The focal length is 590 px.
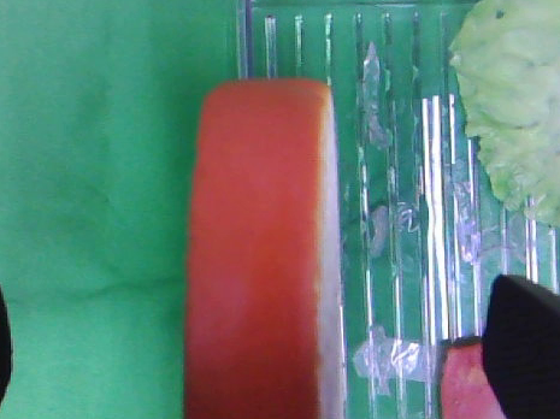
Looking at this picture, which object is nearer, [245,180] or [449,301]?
[245,180]

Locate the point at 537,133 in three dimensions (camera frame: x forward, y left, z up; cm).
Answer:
(21.9, -9.2, 2.8)

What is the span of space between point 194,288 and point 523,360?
6.3 centimetres

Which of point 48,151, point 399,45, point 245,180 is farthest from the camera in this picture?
point 399,45

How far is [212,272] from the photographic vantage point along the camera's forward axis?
89 millimetres

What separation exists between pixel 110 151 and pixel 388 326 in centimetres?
12.2

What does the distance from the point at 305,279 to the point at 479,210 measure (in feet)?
0.53

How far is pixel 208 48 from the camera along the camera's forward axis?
0.682 feet

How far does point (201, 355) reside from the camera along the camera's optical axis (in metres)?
0.09

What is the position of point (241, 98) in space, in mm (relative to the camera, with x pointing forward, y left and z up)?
(96, 6, 18)

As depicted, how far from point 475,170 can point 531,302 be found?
131 mm

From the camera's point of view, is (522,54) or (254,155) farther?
(522,54)

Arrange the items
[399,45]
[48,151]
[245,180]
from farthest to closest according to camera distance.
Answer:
[399,45]
[48,151]
[245,180]

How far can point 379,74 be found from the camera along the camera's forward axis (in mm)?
221

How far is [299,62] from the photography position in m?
0.21

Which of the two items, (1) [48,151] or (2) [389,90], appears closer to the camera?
(1) [48,151]

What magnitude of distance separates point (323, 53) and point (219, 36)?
3.8cm

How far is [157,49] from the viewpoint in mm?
204

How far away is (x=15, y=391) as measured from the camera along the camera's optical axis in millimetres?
207

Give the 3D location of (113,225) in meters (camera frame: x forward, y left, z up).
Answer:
(0.207, 0.058, -0.006)

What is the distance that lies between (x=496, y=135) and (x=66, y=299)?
167 mm

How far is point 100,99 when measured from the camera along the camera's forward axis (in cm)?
20.2

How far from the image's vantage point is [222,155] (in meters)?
0.09
